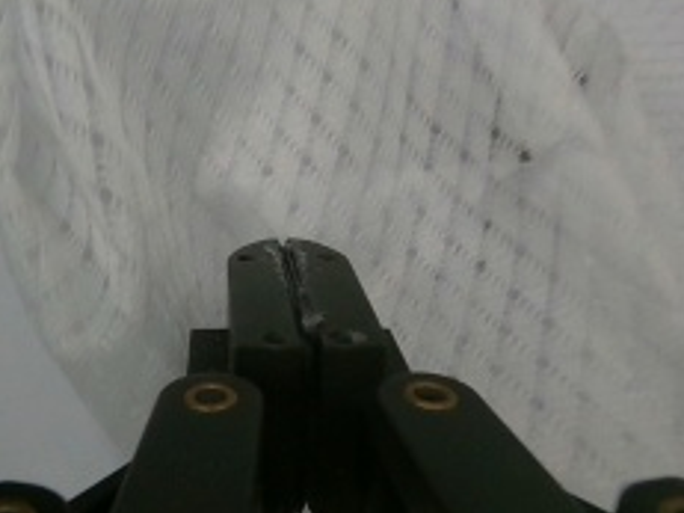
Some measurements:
point column 244, row 306 depth value: 88 millimetres
farther object (point column 528, row 384 | point column 250, row 295): Point column 528, row 384
Euclidean distance point column 250, row 295 to point column 528, row 384: 75 millimetres
which farther point column 389, row 226 vs point column 649, row 309: Point column 389, row 226
closest to lens, point column 90, row 194 or point column 478, row 268: Point column 90, row 194
